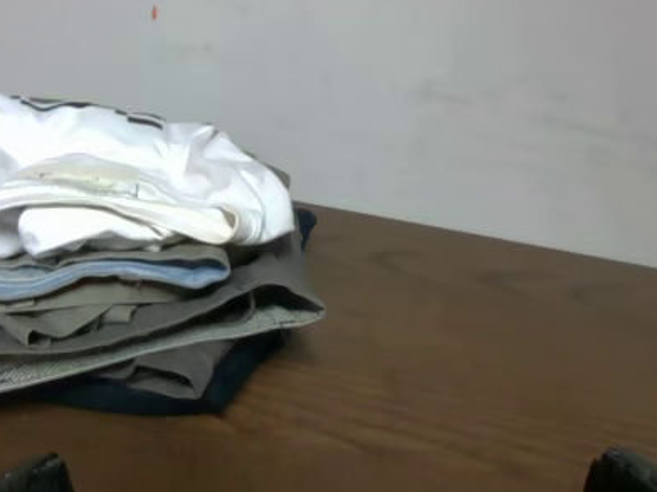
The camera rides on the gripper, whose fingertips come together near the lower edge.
Based on this wrist cam shot, is the cloth at pixel (42,178) left of where the TCP is now? Answer: Yes.
How far past the fingertips, in the pointing direction, is the cloth at pixel (42,178)? (Unit: m) Answer: Roughly 0.228 meters.
